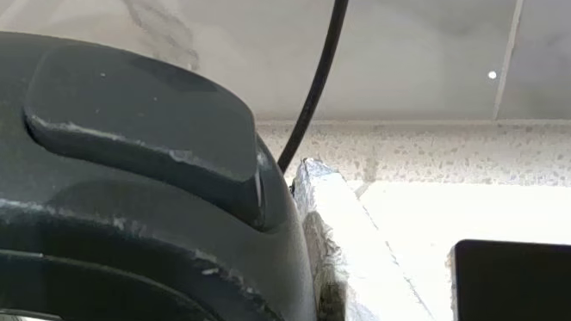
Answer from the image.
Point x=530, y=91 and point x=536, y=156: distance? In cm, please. 5 cm
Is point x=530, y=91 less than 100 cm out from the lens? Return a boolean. True
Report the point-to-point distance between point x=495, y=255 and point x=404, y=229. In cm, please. 6 cm
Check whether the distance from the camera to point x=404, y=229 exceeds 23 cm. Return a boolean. True
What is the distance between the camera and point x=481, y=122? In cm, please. 45 cm
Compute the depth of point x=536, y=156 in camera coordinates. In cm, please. 44 cm
